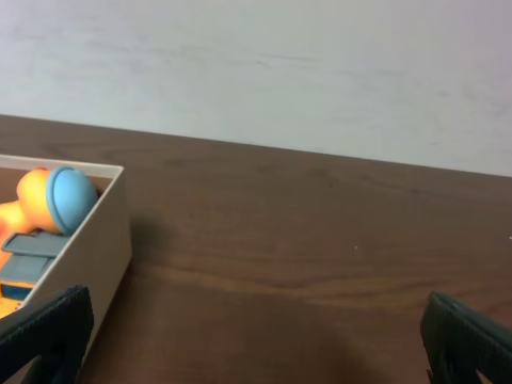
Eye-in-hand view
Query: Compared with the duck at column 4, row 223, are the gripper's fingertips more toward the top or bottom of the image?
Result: Bottom.
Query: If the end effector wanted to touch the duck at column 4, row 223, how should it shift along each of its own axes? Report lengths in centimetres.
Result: 17.6 cm to the left, then 5.1 cm down, then 13.9 cm forward.
